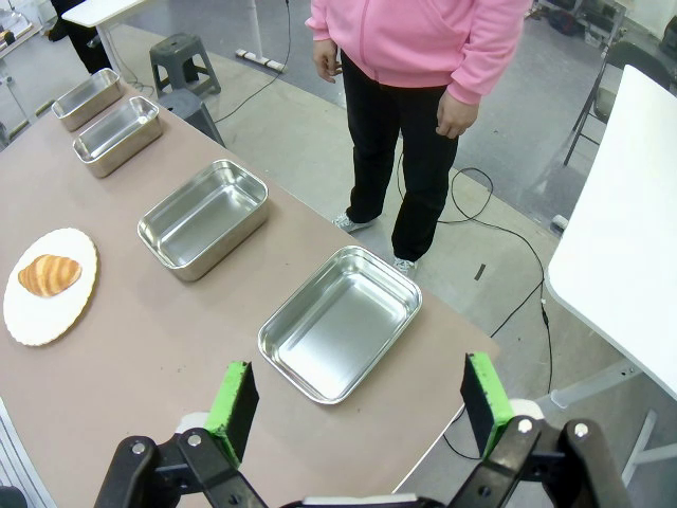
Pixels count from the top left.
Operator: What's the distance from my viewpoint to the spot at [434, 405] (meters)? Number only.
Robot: 0.431
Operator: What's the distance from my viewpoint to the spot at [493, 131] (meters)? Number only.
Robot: 1.987
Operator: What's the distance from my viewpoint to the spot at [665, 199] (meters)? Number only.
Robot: 0.623
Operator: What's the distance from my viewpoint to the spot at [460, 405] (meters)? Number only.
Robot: 0.429
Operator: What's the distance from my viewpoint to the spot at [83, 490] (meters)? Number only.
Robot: 0.361
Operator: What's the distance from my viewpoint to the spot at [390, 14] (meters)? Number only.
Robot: 0.628
